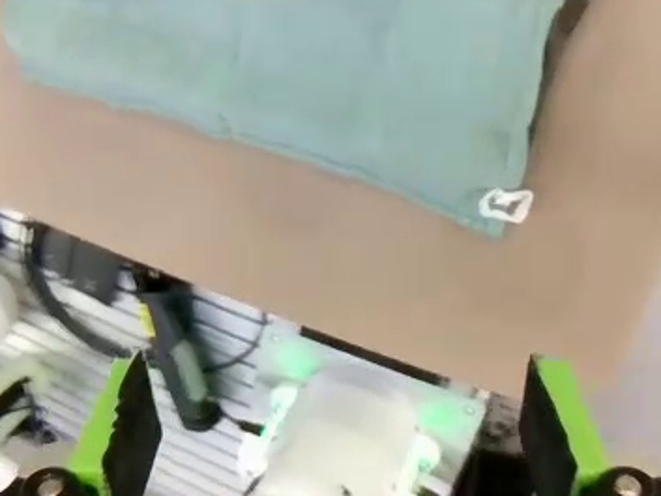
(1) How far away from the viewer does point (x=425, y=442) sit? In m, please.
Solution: 0.667 m
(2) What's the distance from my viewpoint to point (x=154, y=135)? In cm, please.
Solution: 48.4 cm
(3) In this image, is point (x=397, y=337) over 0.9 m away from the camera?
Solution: No
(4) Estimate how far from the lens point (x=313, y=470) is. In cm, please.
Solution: 59.3 cm
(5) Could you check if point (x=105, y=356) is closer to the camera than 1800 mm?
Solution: Yes
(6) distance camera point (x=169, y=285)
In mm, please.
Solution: 707 mm
